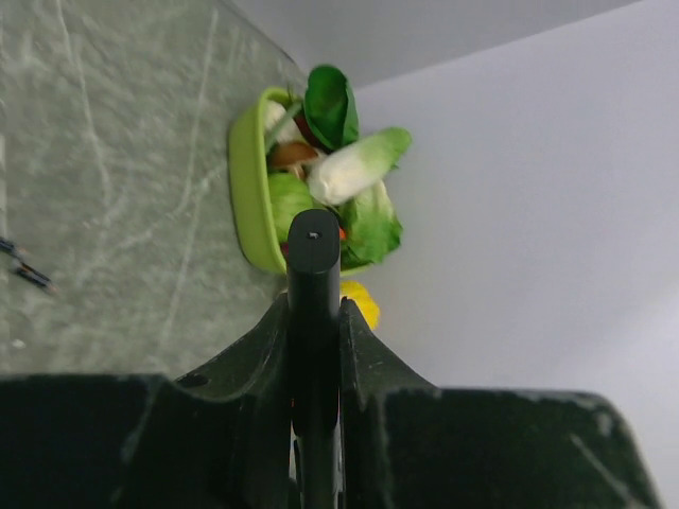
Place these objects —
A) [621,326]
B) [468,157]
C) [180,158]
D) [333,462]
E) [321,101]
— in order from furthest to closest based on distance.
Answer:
[468,157] > [621,326] > [321,101] > [180,158] > [333,462]

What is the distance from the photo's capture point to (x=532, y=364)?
0.730 metres

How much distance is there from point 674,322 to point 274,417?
2.561 ft

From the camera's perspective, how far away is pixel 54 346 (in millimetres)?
362

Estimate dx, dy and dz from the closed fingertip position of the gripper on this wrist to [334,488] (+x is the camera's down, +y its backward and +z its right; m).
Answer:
(0.060, 0.010, 0.005)

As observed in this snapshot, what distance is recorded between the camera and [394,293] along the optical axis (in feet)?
2.798

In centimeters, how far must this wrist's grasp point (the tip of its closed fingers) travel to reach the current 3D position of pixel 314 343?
3.9

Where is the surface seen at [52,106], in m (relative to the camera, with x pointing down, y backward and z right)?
(-0.141, -0.385, -0.268)

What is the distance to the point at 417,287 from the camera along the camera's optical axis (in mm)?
831

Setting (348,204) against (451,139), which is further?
(451,139)

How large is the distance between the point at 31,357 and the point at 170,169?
0.829 feet

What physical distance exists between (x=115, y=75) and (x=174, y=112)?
8.1cm

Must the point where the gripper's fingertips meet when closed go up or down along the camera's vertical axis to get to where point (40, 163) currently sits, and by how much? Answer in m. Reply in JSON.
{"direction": "up", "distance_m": 0.102}

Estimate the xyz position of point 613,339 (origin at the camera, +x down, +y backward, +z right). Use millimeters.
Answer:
(136, -676, 453)

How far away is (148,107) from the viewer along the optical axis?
48.1 cm

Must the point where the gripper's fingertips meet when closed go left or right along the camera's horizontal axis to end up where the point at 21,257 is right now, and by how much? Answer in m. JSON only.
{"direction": "left", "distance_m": 0.261}

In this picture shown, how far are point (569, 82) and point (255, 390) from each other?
841 mm

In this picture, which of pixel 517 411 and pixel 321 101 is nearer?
pixel 517 411

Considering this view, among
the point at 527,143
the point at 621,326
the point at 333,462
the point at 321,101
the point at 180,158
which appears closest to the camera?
the point at 333,462

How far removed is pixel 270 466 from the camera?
0.258 ft

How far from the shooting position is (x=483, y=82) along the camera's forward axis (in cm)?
78.9

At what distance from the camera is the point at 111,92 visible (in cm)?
44.1

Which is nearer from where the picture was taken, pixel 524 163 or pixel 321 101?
pixel 321 101

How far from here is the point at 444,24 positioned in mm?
723

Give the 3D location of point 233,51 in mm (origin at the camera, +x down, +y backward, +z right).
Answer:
(-317, -635, -160)

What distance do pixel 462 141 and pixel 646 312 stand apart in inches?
16.87

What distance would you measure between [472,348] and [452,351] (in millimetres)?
38
